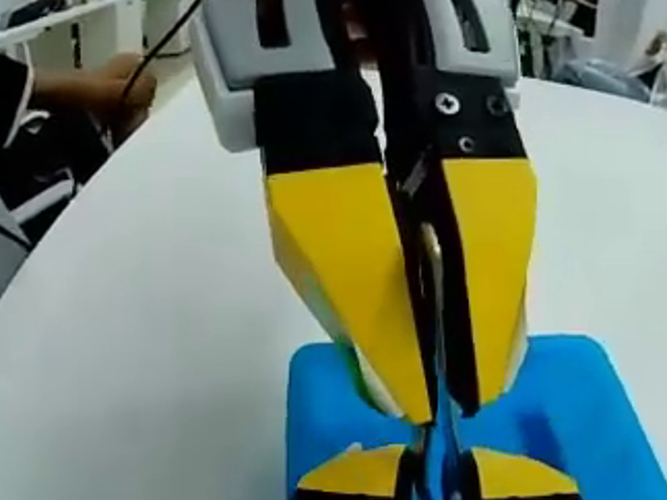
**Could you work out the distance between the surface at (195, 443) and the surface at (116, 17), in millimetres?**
3488 millimetres

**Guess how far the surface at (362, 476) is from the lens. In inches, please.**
3.4 inches

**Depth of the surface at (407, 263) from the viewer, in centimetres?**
7.6 centimetres

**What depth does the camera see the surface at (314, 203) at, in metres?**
0.075 metres

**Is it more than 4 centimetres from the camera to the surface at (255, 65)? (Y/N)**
Y

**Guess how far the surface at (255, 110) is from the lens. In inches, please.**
3.2 inches

